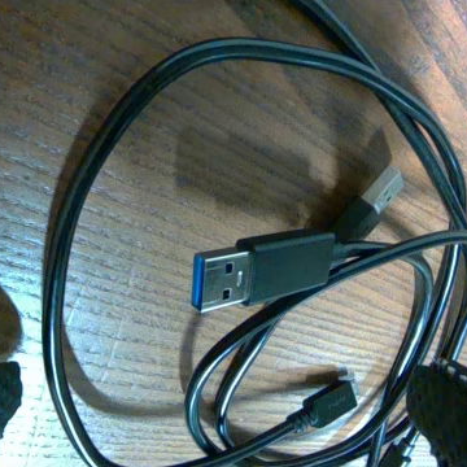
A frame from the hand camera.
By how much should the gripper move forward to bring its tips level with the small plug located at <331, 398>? About 42 mm
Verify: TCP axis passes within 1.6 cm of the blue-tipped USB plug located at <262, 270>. No
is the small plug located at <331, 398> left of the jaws No
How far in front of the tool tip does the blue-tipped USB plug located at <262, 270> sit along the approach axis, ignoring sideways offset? About 10 mm
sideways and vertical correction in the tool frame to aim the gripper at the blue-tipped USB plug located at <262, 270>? Right: 11 mm, up: 24 mm
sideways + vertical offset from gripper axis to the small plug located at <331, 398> Right: 43 mm, down: 51 mm
